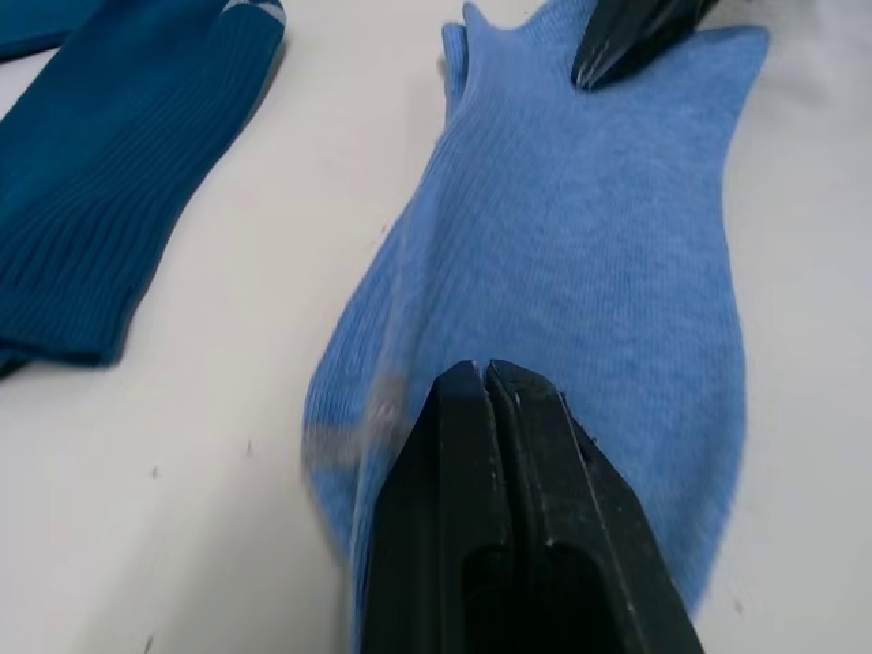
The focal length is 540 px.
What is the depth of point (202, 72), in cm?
19.2
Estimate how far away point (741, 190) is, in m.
0.139
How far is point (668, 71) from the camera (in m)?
0.170
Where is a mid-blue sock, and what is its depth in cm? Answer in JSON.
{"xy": [555, 245], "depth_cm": 12.4}
